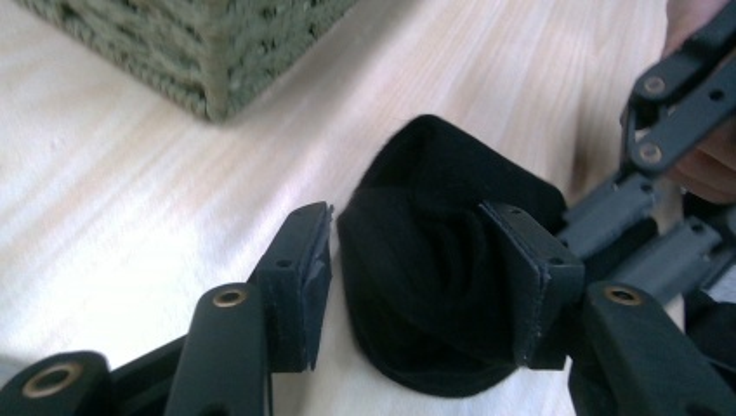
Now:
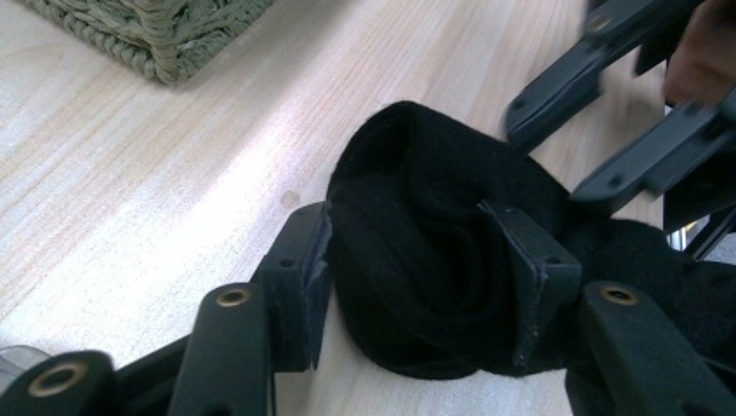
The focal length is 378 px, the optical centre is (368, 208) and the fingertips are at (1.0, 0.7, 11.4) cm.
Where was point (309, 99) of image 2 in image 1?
[345, 137]
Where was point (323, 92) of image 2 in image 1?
[358, 130]
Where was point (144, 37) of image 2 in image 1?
[202, 80]
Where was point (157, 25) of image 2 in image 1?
[215, 70]
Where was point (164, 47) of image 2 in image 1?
[218, 89]
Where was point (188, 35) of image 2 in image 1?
[239, 77]
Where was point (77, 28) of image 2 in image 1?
[136, 69]
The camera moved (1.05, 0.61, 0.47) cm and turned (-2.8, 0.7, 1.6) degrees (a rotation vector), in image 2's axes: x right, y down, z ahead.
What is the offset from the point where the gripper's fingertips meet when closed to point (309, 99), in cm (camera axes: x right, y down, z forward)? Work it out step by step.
In image 1: (345, 137)
Lens distortion: small
Without the rotation = (345, 137) rotated by (2.8, -0.7, -1.6) degrees = (338, 118)
Shift in x = 338 - 309 = 29 px
Pixels from centre = 338 - 368 = -30 px
Depth = (focal length × move right - pixels from centre × move ahead) / shift = (378 × 1.05 - (-30) × 0.47) / 29 = (396.9 - (-14.1)) / 29 = 411 / 29 = 14.2 cm
Right of the camera = (x - centre x) × depth / focal length = (309 - 368) × 14.2 / 378 = -2.2 cm
Down from the camera = (y - centre y) × depth / focal length = (99 - 208) × 14.2 / 378 = -4.1 cm
From the fingertips = (right, down, depth) - fingertips = (-2.2, -4.1, 14.2) - (1.0, 0.7, 11.4) = (-3.2, -4.8, 2.8) cm
Between the fingers? no
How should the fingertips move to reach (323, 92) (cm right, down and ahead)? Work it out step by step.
In image 1: (358, 130)
Lens distortion: small
Without the rotation = (358, 130) rotated by (2.8, -0.7, -1.6) degrees = (351, 111)
Shift in x = 351 - 323 = 28 px
Pixels from centre = 351 - 368 = -17 px
Depth = (focal length × move right - pixels from centre × move ahead) / shift = (378 × 1.05 - (-17) × 0.47) / 28 = (396.9 - (-7.99)) / 28 = 404.89 / 28 = 14.5 cm
Right of the camera = (x - centre x) × depth / focal length = (323 - 368) × 14.5 / 378 = -1.7 cm
Down from the camera = (y - centre y) × depth / focal length = (92 - 208) × 14.5 / 378 = -4.4 cm
From the fingertips = (right, down, depth) - fingertips = (-1.7, -4.4, 14.5) - (1.0, 0.7, 11.4) = (-2.7, -5.1, 3.1) cm
Between the fingers? no
